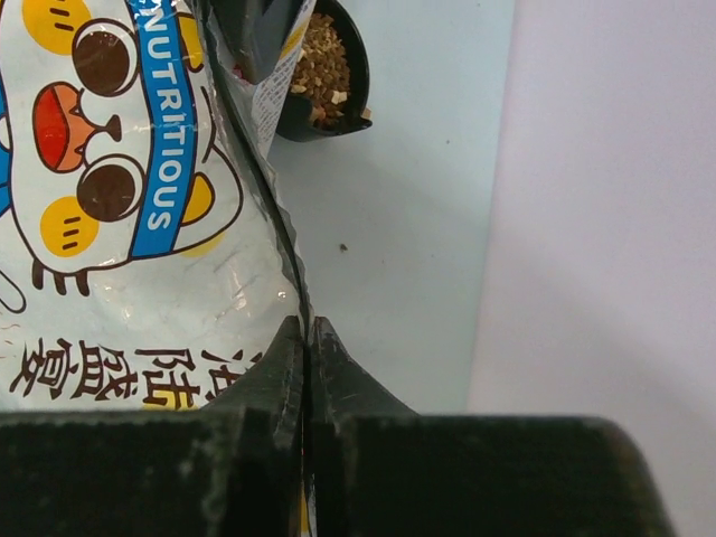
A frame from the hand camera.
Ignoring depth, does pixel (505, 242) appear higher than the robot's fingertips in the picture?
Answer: Yes.
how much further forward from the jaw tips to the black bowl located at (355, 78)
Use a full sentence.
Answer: The approach-axis offset between the TCP and the black bowl located at (355, 78) is 0.360 metres.
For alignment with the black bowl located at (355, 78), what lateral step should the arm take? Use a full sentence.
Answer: The sideways correction needed to align the end effector with the black bowl located at (355, 78) is 0.044 metres to the right.
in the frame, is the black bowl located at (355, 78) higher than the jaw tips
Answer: Yes.
